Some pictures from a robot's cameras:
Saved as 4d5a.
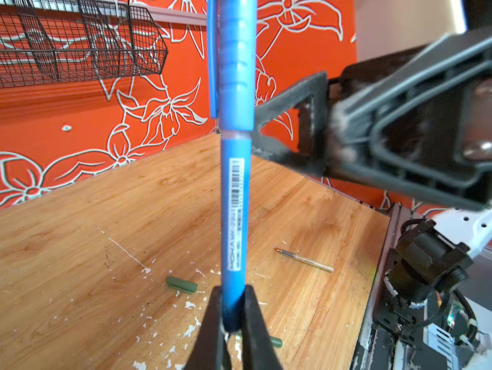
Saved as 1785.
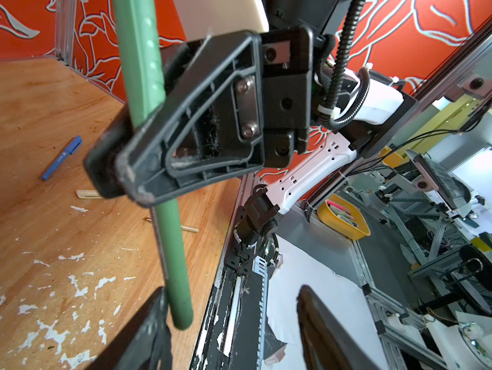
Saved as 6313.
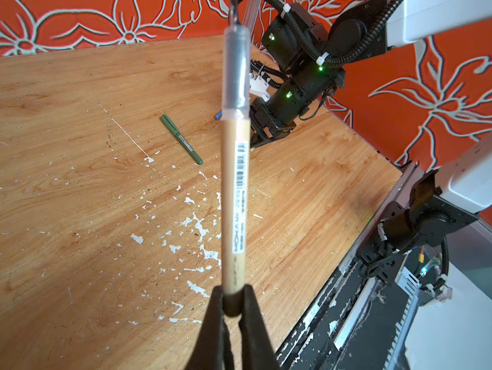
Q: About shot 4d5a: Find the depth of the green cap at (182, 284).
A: Roughly 0.373 meters.
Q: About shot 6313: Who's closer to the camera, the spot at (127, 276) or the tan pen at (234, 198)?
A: The tan pen at (234, 198) is nearer.
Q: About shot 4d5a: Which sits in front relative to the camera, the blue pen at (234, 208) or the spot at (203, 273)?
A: The blue pen at (234, 208), I think.
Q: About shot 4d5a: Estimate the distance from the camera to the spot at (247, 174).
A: Estimated at 0.077 meters.
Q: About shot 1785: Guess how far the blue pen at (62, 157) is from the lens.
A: 0.408 meters from the camera.
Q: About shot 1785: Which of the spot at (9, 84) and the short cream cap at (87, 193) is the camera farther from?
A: I think the spot at (9, 84).
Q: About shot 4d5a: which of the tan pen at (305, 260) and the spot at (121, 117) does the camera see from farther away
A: The spot at (121, 117) is the farther one.
